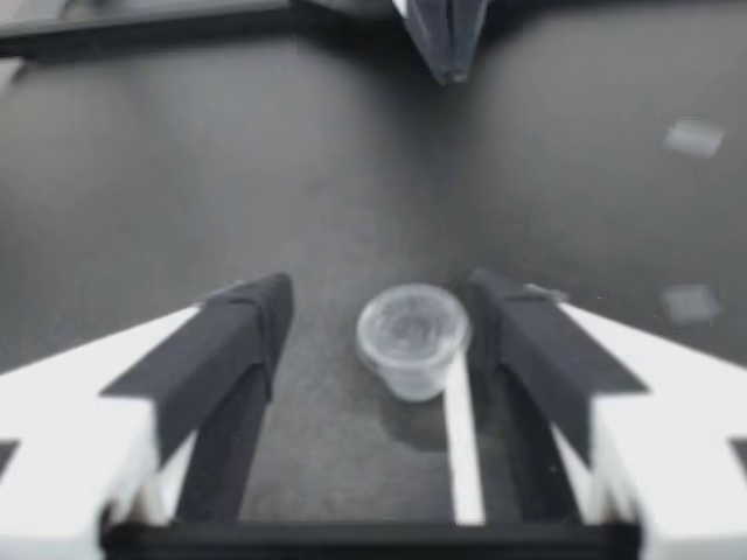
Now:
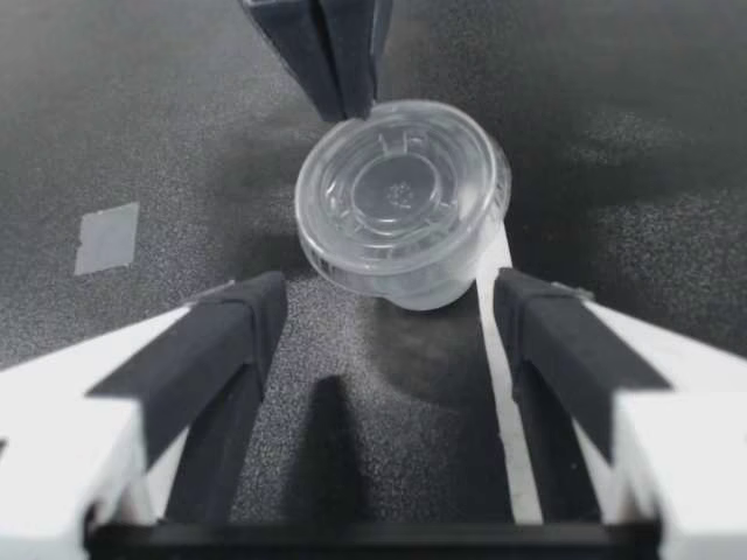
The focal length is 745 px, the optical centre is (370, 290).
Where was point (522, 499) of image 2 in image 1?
[453, 497]
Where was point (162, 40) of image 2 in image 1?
[267, 238]
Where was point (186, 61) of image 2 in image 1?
[281, 252]
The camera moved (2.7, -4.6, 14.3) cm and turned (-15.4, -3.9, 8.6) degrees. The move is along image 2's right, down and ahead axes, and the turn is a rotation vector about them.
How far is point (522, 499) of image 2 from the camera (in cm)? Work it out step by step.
Same point in image 1: (453, 497)
Lens distortion: small
With the camera's turn undone = (453, 497) rotated by (15.4, 3.9, -8.6) degrees = (516, 275)
Parallax in y = 275 − 499 = -224 px
Pixels from centre = 275 − 290 = -15 px
Depth = (focal length × move down − pixels from centre × move ahead) ÷ parallax = (745 × (-4.6) − (-15) × 14.3) ÷ (-224) = (-3427 − (-214.5)) ÷ (-224) = -3212.5 ÷ (-224) = 14.3 cm
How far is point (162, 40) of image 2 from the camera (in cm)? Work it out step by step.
Same point in image 1: (267, 238)
Lens distortion: small
With the camera's turn undone = (267, 238) rotated by (15.4, 3.9, -8.6) degrees = (292, 43)
Parallax in x = 292 − 162 = 130 px
Pixels from centre = 292 − 370 = -78 px
Depth = (focal length × move right − pixels from centre × move ahead) ÷ parallax = (745 × 2.7 − (-78) × 14.3) ÷ 130 = (2011.5 − (-1115.4)) ÷ 130 = 3126.9 ÷ 130 = 24.1 cm
